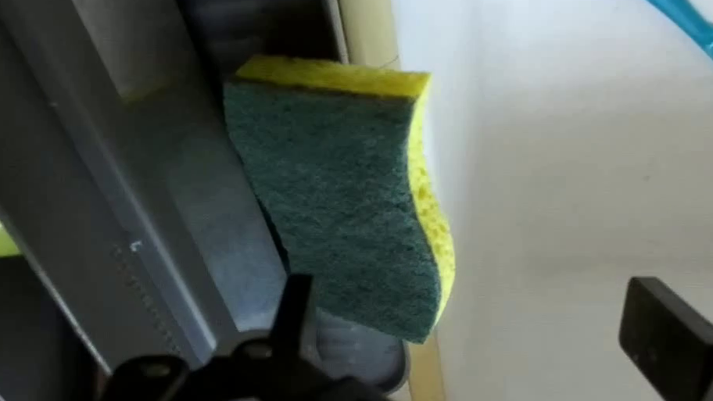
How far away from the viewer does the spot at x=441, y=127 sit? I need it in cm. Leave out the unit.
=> 32.9
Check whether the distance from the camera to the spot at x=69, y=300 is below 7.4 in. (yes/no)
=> Yes
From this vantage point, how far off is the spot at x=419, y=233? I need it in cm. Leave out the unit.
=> 20.1
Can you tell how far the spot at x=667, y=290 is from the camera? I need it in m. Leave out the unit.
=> 0.142
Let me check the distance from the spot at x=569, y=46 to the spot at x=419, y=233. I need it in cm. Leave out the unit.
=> 26.7
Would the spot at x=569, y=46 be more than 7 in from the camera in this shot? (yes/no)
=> Yes
